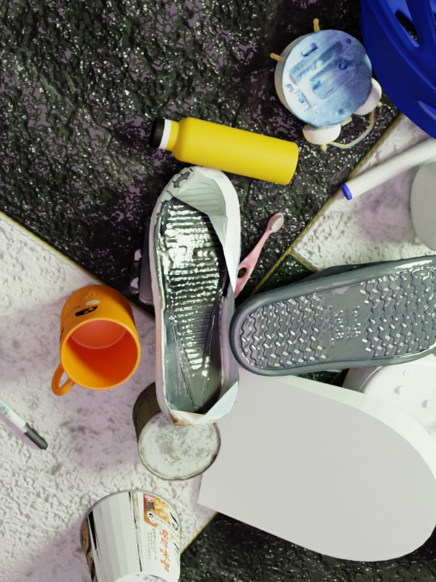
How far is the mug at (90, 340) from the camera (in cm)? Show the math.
Opposite edges: (96, 285), (96, 390)
Physical size ~ 10.7 cm
Size in pixels = 390 - 285 = 105 px
Focal length ~ 740 px
Distance = focal length * physical size / size in pixels = 740 * 10.7 / 105 = 75.4 cm
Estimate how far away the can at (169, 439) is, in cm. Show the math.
Opposite edges: (133, 406), (213, 461)
Physical size ~ 10.7 cm
Size in pixels = sqrt((213 - 133)**2 + (461 - 406)**2) = 97 px
Distance = focal length * physical size / size in pixels = 740 * 10.7 / 97 = 81.6 cm
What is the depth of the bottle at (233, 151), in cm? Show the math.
Opposite edges: (152, 131), (296, 165)
Physical size ~ 14.7 cm
Size in pixels = sqrt((296 - 152)**2 + (165 - 131)**2) = 148 px
Distance = focal length * physical size / size in pixels = 740 * 14.7 / 148 = 73.5 cm
